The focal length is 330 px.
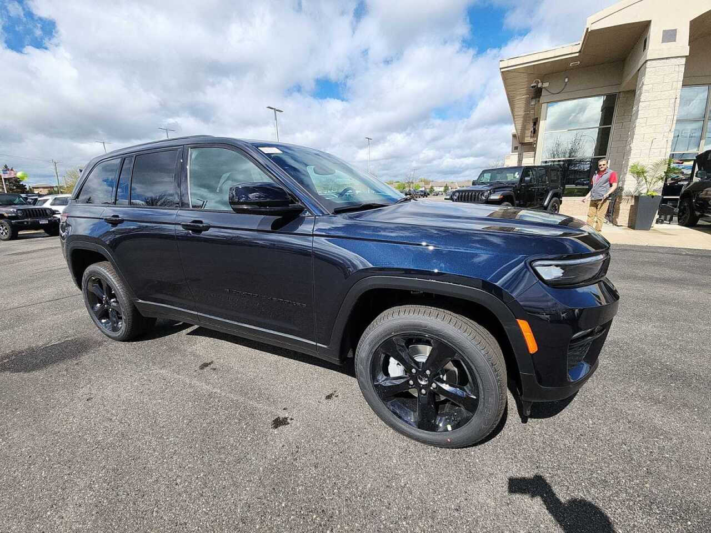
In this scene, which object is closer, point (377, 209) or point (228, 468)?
point (228, 468)

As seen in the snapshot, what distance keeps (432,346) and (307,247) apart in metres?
0.90

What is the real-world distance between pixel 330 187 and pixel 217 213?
80cm

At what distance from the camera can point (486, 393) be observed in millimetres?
1669

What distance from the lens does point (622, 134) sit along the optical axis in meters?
11.9

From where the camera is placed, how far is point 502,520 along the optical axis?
1426 mm

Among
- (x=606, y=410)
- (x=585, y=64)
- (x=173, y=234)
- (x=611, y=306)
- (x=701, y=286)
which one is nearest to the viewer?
(x=611, y=306)

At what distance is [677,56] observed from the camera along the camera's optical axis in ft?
29.6

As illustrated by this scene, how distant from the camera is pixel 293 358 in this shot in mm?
2809

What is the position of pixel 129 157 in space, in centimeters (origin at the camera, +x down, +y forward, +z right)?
(-94, 286, -196)

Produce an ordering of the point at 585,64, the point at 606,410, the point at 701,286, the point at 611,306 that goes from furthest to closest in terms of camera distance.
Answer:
the point at 585,64 → the point at 701,286 → the point at 606,410 → the point at 611,306

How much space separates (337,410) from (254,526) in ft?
2.69

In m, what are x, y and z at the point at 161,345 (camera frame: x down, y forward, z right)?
(0.73, 3.09, -1.81)

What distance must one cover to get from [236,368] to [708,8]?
47.4ft

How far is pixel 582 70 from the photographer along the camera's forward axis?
12.2 meters

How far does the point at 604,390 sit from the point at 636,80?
43.8ft

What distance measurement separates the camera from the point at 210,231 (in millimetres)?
2271

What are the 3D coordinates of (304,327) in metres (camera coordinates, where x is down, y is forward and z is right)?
(0.39, 2.09, -0.32)

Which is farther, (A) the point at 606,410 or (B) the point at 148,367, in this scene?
(B) the point at 148,367

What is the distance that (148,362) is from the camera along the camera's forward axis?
2783mm

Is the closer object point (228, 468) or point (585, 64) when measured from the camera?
point (228, 468)

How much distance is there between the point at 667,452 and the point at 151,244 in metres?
3.52

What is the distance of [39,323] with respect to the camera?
3.67 m
